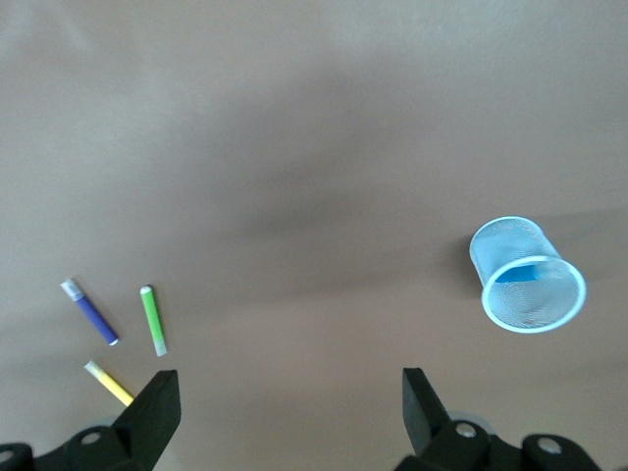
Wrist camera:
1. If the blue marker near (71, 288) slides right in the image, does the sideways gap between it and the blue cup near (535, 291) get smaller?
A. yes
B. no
A
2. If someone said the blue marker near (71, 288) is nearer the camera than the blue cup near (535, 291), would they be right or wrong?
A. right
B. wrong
B
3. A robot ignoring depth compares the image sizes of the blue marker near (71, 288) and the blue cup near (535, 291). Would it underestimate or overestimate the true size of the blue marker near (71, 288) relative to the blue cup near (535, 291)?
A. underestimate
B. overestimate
A
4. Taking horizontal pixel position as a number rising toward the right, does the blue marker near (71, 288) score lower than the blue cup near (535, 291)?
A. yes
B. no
A
